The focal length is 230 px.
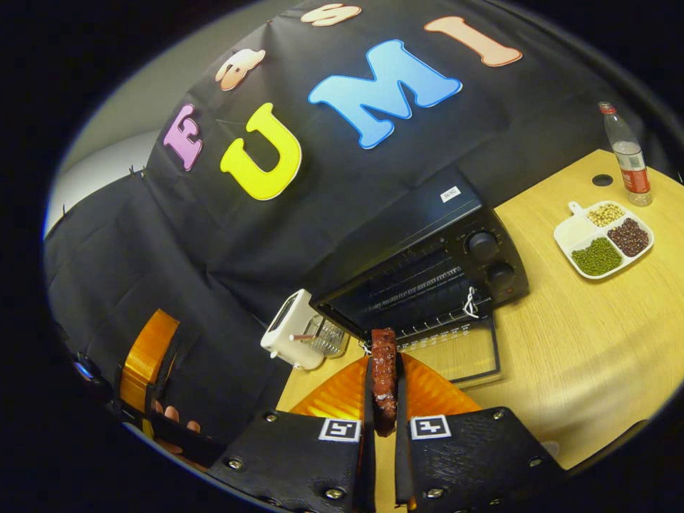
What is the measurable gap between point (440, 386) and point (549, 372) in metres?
0.206

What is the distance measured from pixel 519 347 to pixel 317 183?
2.120ft

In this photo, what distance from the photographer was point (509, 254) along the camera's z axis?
0.229 metres

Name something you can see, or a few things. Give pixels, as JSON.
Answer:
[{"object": "pale wooden bench", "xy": [600, 341]}, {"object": "black electric oven", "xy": [436, 263]}]

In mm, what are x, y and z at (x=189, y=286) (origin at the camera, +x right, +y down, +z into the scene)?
(-773, 157, 956)

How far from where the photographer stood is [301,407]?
0.273ft

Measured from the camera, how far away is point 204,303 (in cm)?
97.5

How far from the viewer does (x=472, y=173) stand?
475mm

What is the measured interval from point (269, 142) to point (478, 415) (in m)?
0.786

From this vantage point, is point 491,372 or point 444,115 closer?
point 491,372

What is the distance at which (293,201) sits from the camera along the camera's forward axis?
68.8 centimetres

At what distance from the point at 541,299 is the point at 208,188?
105.9 cm

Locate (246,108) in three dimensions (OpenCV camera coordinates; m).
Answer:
(-0.355, -0.560, 0.572)

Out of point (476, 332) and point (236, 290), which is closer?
point (476, 332)

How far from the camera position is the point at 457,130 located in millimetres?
431

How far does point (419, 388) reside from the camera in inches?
3.58

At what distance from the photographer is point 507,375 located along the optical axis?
191 millimetres

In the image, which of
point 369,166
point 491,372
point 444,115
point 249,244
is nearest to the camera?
point 491,372
